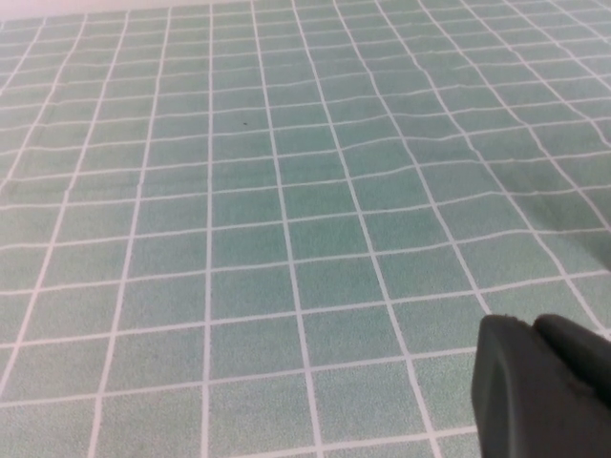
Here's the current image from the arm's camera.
Query: Tell me which of pixel 517,68 and pixel 335,181 sits nearer to the lens. Tell me briefly.
Result: Going with pixel 335,181.
Query: Where along the depth axis is pixel 266,420, counting from the camera? Tell me briefly.
Result: Close to 256 mm.
Query: Tell me the distance between pixel 266,420 and pixel 517,68. Tell me briefly.
Result: It's about 409 mm.
Query: What's the distance from my viewpoint to pixel 255,379? Tell me briefly.
Result: The camera is 273 mm from pixel 255,379.
Query: Please report the distance between the lens and pixel 239,303. Tell me briefly.
Result: About 312 mm from the camera.
